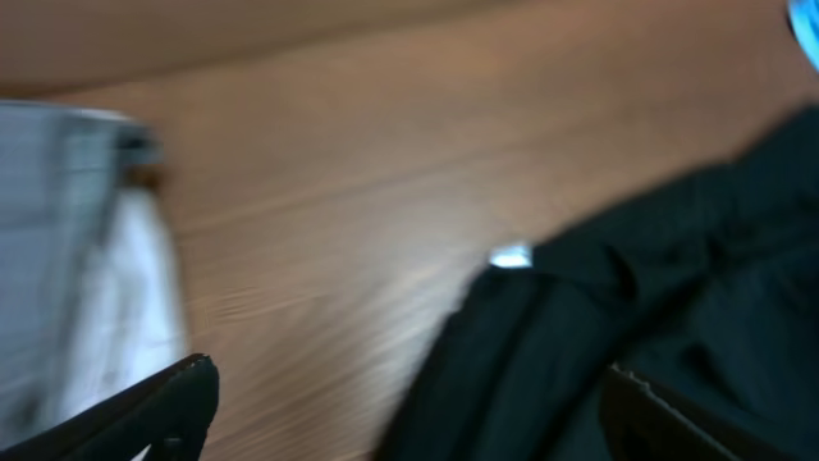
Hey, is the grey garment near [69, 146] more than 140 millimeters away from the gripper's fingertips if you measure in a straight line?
Yes
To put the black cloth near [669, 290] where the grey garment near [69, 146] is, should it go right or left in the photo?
Left
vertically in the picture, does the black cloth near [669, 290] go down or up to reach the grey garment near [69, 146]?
Up
